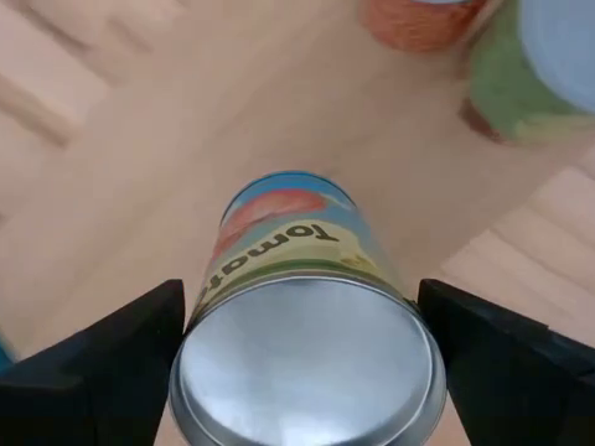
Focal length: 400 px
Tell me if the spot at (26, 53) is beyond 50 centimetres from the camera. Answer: no
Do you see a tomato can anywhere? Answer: yes
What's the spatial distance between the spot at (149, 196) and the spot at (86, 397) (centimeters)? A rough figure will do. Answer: about 20 centimetres
